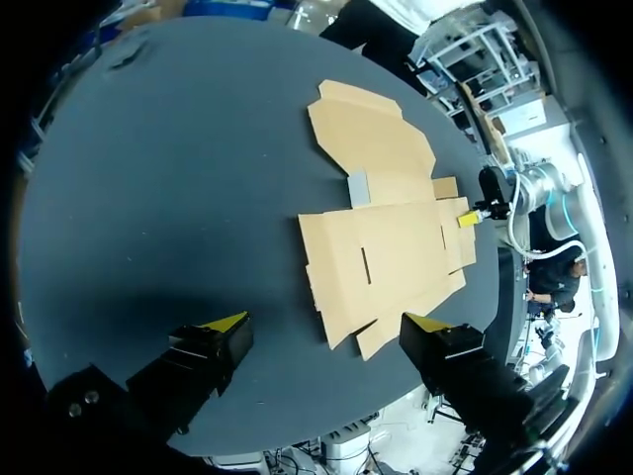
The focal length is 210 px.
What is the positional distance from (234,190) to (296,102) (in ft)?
0.503

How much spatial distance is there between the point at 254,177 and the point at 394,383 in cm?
33.0

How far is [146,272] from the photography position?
130 mm

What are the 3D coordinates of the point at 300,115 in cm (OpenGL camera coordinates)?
(-3.2, 16.6, -23.0)

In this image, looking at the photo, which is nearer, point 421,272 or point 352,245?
point 352,245

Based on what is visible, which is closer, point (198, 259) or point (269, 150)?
point (198, 259)

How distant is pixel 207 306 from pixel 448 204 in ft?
1.342

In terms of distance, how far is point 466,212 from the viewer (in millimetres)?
362

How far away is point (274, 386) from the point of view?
0.171 m

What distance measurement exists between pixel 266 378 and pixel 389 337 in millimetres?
164

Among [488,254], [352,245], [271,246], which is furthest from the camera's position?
[488,254]

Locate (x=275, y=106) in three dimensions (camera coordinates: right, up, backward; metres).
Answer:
(-0.062, 0.172, -0.213)

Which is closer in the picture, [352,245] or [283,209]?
[283,209]

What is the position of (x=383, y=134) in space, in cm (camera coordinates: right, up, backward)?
(9.5, 18.1, -29.9)

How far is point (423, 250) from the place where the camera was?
29.3 centimetres

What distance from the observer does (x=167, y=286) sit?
140 mm

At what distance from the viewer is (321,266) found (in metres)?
0.203

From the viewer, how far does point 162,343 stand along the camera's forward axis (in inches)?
4.99

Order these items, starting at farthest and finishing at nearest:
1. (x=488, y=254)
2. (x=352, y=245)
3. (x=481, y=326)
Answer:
(x=488, y=254)
(x=481, y=326)
(x=352, y=245)

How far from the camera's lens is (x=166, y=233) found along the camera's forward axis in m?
0.145

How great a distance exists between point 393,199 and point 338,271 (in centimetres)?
13.6

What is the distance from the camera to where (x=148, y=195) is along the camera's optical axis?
137 mm

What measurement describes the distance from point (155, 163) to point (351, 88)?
0.320 meters
